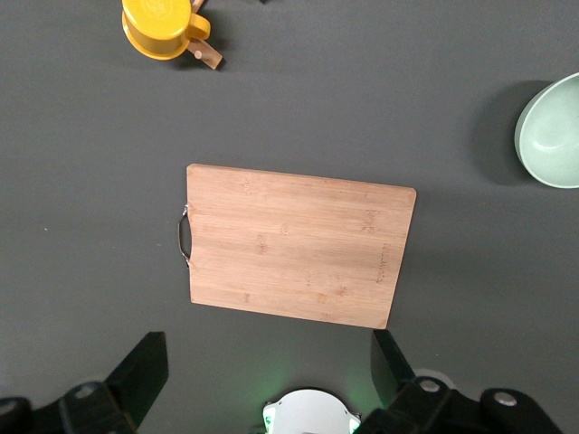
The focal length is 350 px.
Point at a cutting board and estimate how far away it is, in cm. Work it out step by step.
Position in the image: (296, 246)
Edge pixels: (191, 233), (401, 259)
Apparent size = √((401 - 191)² + (259 - 233)²) = 212 px
Physical size ≈ 32.5 cm
Distance = focal length · physical size / apparent size = 350 · 32.5 / 212 = 53.7 cm
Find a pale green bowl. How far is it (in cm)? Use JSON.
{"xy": [547, 126], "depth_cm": 44.1}
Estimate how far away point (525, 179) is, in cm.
47.6
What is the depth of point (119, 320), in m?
0.638
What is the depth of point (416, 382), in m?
0.107
